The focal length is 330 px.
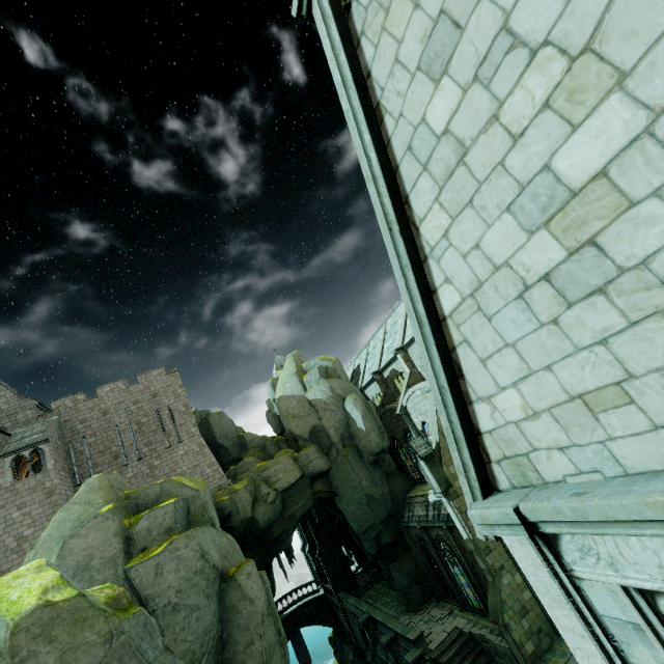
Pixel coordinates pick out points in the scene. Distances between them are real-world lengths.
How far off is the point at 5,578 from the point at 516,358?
569 inches

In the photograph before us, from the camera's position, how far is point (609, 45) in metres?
2.06

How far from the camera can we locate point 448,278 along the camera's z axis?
3.67 metres

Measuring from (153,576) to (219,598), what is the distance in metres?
3.16

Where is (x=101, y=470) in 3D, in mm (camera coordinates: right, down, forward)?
(-18165, 10899, 26125)

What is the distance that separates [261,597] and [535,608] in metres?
15.5

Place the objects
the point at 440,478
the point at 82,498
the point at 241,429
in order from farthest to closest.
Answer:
the point at 241,429, the point at 440,478, the point at 82,498

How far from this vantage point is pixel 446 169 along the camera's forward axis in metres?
3.29

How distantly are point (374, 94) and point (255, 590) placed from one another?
19214 millimetres

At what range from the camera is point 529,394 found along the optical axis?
324 centimetres

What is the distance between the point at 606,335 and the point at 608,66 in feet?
5.88

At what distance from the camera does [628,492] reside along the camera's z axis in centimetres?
248

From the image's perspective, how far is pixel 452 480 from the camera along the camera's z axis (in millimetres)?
21078

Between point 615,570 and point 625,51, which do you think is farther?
point 615,570

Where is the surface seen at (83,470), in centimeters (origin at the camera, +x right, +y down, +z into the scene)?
(-1933, 1078, 2583)

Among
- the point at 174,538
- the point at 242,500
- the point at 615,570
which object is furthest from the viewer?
the point at 242,500

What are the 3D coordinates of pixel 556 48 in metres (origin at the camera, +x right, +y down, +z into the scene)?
(1.54, -1.95, 2.28)

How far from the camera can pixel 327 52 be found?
3945 millimetres

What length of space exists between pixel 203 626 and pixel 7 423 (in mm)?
23703

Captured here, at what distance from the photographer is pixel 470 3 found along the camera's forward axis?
266 centimetres

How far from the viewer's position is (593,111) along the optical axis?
7.29 feet

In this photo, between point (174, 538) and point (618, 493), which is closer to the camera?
point (618, 493)

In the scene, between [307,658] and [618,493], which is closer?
[618,493]
